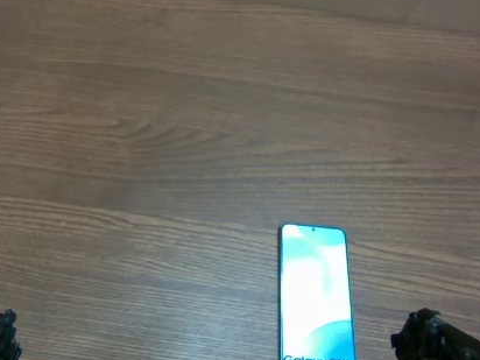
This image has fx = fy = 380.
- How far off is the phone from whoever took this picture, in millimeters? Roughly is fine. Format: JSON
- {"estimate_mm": 383}
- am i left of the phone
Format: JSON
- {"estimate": true}
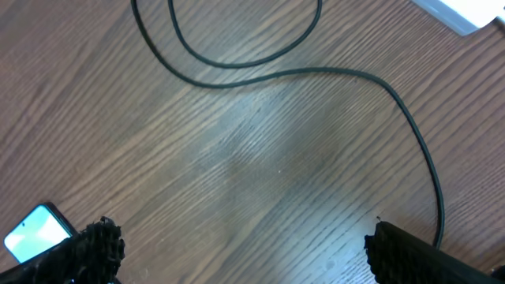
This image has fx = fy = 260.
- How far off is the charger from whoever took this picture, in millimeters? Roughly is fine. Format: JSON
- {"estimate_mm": 242}
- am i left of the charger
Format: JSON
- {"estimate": true}
